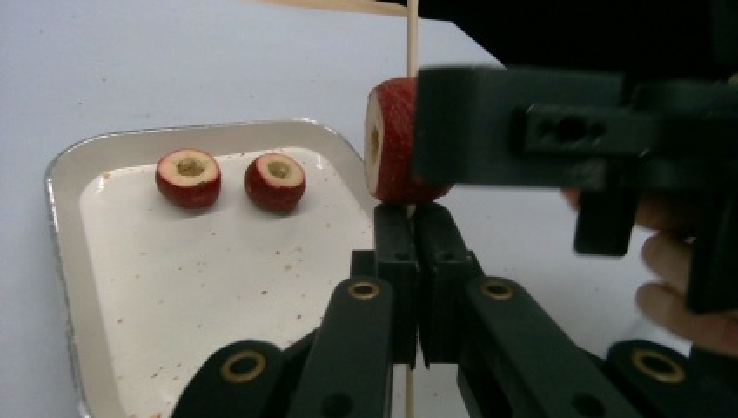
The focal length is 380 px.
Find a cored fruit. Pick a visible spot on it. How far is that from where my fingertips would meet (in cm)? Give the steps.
Where the fingertips would meet: at (401, 234), depth ~ 11.4 cm
Cored fruit: at (392, 145), depth ~ 8.6 cm
Forward = object depth - fingertip depth = 8.6 - 11.4 = -2.8 cm
Right of the fingertips ~ -0.4 cm
Down from the fingertips ~ -2.2 cm
Distance = sqrt(forward**2 + right**2 + down**2) = sqrt((-2.8)**2 + (-0.4)**2 + (-2.2)**2) = 3.6 cm
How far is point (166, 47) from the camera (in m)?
0.28
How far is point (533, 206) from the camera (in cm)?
29.5
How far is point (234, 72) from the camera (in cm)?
28.5
